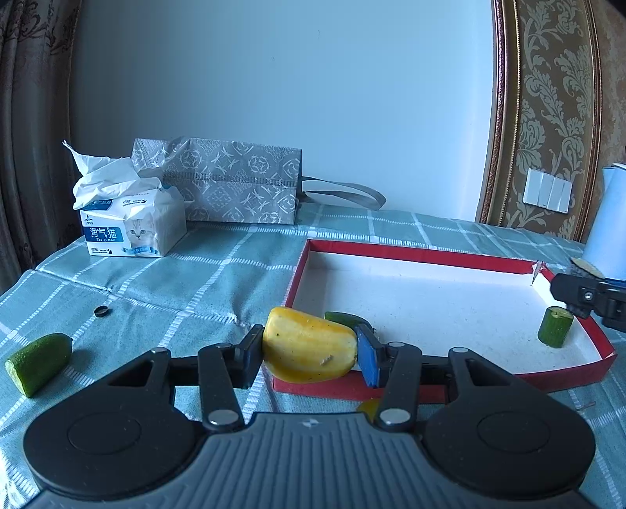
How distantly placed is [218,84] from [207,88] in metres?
0.031

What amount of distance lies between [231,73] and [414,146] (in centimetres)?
49.0

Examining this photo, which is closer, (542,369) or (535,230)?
(542,369)

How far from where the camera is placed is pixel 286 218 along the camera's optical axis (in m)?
0.422

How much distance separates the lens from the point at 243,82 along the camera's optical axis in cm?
61.5

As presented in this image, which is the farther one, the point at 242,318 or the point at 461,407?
the point at 242,318

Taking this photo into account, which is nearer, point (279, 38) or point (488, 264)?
point (488, 264)

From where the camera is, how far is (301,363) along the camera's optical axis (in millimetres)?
130

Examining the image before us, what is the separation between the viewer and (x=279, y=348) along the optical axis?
13.1 centimetres

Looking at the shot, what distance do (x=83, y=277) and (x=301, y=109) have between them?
1.912 feet

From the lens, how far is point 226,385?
2.91 inches

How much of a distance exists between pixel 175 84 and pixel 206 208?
487mm

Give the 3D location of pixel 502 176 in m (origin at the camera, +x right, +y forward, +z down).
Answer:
(0.444, 0.553, -0.195)

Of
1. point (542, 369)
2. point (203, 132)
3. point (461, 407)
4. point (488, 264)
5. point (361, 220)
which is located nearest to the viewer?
point (461, 407)

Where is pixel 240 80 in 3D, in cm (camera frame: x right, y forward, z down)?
(-17.3, 61.4, -44.6)

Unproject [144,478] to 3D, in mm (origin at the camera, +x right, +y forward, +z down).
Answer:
(-31, 37, 40)

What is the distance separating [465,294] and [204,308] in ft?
0.890

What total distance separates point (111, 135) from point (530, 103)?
1.150 m

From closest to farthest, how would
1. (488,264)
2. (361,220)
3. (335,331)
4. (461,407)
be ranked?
(461,407) → (335,331) → (488,264) → (361,220)

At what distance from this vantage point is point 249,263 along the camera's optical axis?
33.3 cm

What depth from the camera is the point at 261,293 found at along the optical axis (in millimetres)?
283

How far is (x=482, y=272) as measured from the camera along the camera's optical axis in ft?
1.036

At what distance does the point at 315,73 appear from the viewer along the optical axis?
0.592m
